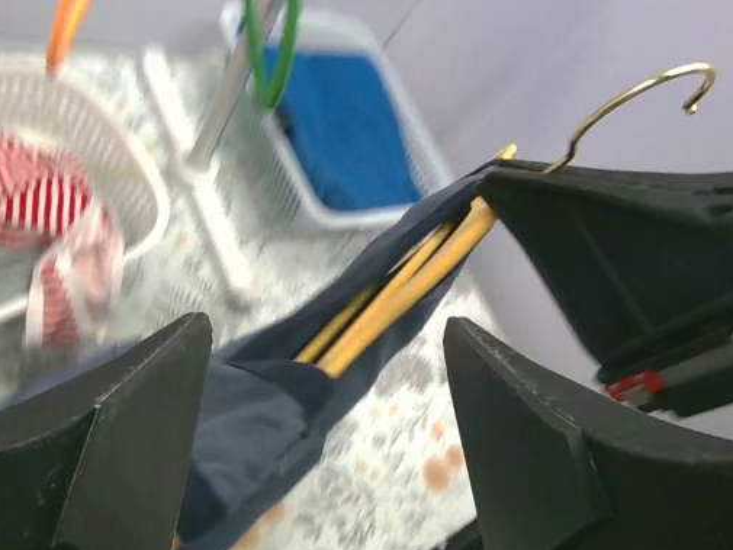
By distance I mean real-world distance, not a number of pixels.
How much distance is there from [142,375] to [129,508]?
2.2 cm

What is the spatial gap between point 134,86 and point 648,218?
0.690m

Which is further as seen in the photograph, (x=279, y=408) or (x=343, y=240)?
(x=343, y=240)

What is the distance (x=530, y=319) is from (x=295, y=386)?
73.3 cm

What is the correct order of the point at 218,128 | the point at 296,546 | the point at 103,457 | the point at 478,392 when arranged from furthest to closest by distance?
1. the point at 218,128
2. the point at 296,546
3. the point at 478,392
4. the point at 103,457

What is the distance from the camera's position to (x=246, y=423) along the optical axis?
0.670 feet

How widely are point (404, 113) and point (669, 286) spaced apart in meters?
0.702

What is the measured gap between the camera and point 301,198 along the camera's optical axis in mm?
643

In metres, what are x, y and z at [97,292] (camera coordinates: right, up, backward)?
(-0.225, -0.015, -0.463)

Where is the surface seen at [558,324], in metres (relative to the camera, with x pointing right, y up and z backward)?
(0.282, -0.072, -0.860)

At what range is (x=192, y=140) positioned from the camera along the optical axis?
0.699 m

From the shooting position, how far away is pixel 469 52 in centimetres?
89.6

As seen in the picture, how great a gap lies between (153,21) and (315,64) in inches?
8.97

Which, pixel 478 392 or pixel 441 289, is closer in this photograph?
pixel 478 392

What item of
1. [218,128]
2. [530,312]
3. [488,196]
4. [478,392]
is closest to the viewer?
[478,392]

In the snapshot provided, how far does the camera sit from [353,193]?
698 millimetres

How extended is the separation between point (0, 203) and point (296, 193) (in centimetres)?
30.7

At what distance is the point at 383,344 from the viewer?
24.4cm

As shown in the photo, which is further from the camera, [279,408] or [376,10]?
[376,10]

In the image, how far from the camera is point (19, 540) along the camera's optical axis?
0.061 meters

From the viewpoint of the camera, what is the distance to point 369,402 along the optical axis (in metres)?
0.692

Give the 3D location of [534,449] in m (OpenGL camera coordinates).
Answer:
(0.025, -0.026, -0.087)

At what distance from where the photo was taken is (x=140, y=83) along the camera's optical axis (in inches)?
28.24
